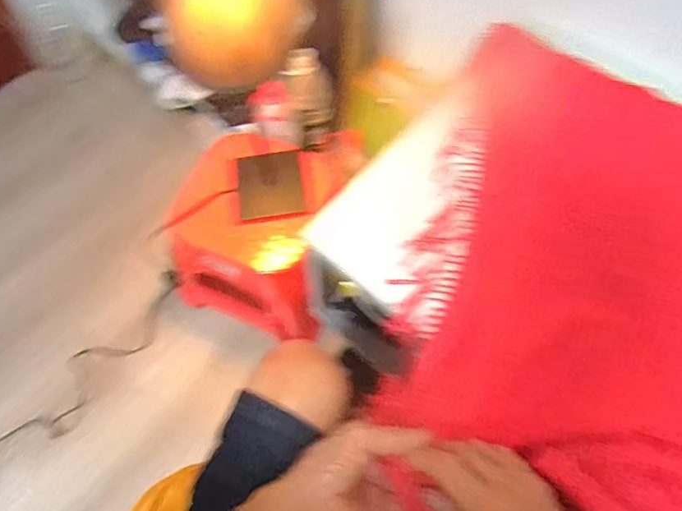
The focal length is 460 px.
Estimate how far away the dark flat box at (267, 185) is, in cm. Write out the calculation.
Edges: (237, 191), (303, 182)
Real size ≈ 11.5 cm
Apparent size = √((303 - 237)² + (191 - 182)²) = 67 px
Depth = focal length · real size / apparent size = 460 · 11.5 / 67 = 79.0 cm
